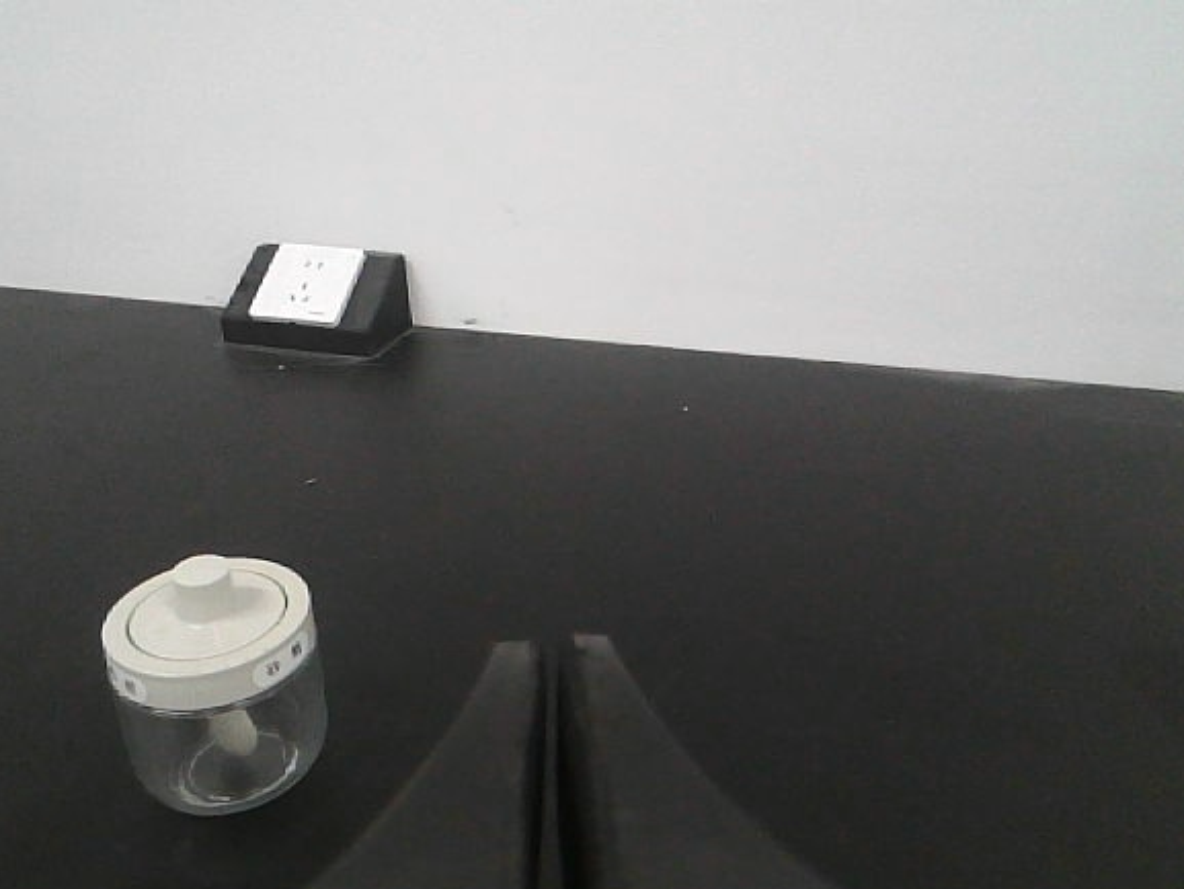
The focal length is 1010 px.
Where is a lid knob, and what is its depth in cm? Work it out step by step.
Position in the image: (202, 580)
Opposite edges: (204, 555), (204, 623)
Span in pixels = 623 - 555 = 68 px
Real span: about 2.7 cm
Distance from the camera = focal length * real span / span in pixels = 1010 * 2.7 / 68 = 40.1 cm
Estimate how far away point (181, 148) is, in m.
0.94
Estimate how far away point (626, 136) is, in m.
0.82
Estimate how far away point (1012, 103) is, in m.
0.73
